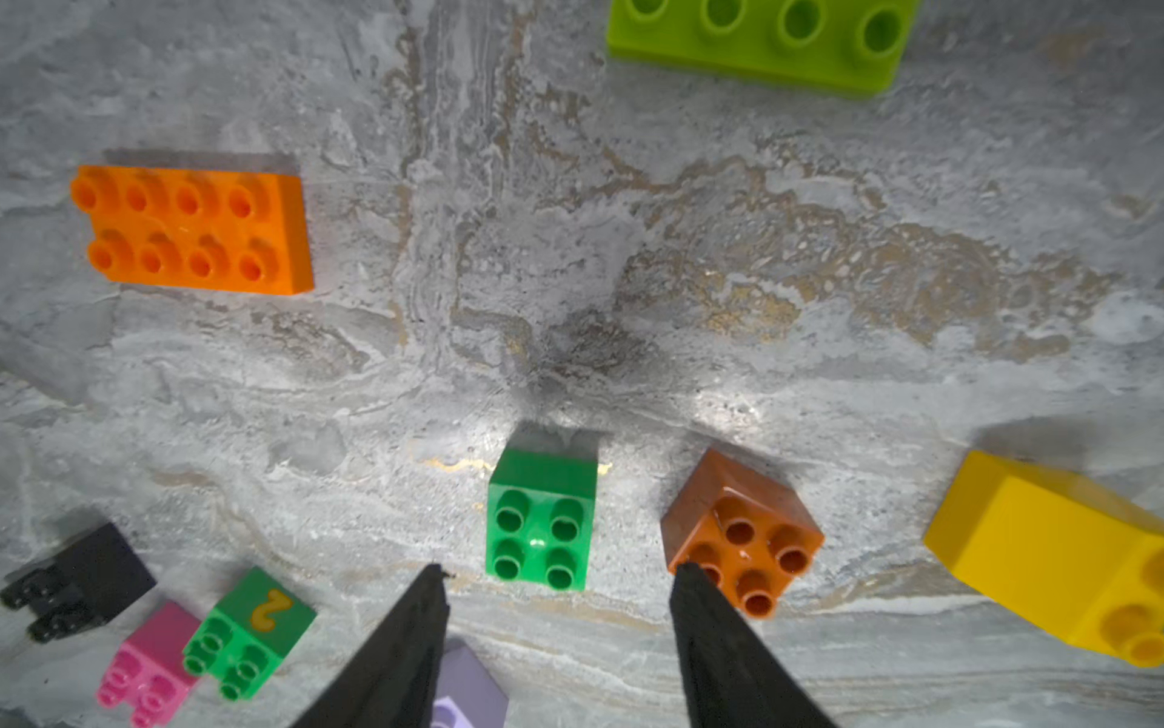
check: width of the plain green square brick < 0.017 metres? Answer: No.
